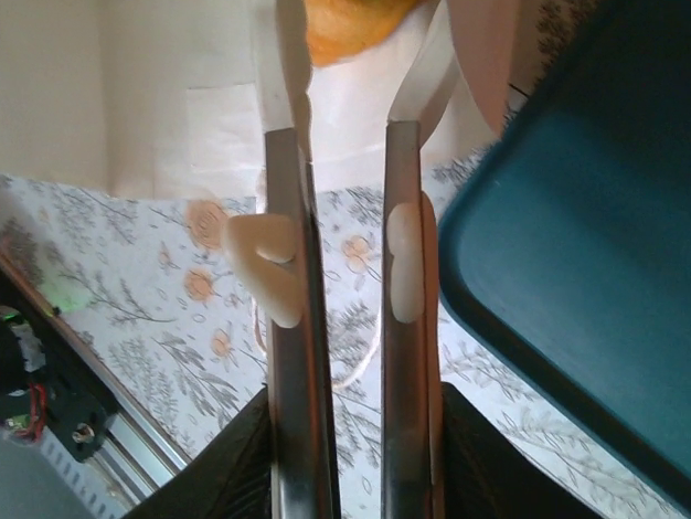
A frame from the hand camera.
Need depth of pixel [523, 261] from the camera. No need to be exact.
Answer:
7 inches.
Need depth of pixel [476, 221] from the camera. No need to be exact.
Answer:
7 inches.
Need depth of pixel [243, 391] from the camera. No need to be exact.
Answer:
10 inches.
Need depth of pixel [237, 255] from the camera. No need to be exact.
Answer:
3 inches.
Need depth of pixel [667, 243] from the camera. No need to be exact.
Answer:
6 inches.
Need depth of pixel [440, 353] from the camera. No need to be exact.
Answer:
8 inches.
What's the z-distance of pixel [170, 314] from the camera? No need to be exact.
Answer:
11 inches.
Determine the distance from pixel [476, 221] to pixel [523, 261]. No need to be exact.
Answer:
1 inch.
